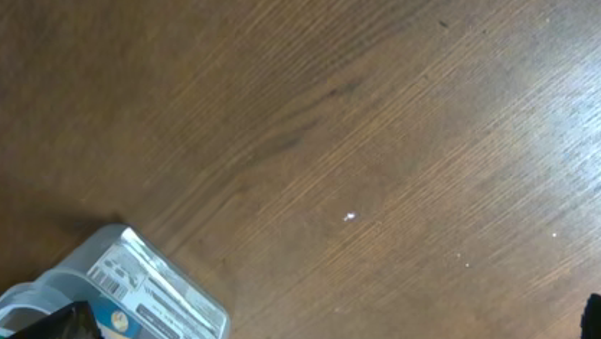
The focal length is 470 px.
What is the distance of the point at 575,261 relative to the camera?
0.304 meters

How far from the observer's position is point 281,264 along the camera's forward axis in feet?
1.053

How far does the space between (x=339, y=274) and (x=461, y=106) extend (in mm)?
138

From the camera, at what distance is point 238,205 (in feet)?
1.011

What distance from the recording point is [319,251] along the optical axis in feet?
1.035

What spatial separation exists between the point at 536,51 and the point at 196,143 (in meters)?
0.211

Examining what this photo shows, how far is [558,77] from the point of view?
0.265m

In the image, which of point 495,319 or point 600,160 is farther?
point 495,319

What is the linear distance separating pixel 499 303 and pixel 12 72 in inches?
13.74

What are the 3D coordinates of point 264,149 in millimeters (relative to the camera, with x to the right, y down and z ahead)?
(-22, -13, 294)

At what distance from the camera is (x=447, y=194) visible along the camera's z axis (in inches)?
11.60

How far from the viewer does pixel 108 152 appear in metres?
0.302

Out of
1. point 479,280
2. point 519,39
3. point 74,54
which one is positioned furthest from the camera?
point 479,280

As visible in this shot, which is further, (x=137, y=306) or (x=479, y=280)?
(x=479, y=280)

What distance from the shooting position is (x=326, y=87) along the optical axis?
278mm

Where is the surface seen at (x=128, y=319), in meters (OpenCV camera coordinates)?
(-0.092, 0.080, 0.257)

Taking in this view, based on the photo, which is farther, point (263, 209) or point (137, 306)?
point (263, 209)

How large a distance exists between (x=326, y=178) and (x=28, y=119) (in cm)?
19.1

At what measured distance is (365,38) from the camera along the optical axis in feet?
0.874

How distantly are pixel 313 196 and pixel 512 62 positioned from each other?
14.5cm

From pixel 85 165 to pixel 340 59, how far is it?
0.578ft

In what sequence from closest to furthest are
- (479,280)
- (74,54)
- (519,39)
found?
(519,39) → (74,54) → (479,280)

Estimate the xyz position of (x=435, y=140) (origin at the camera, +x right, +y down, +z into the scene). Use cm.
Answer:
(8.3, -1.8, 28.3)
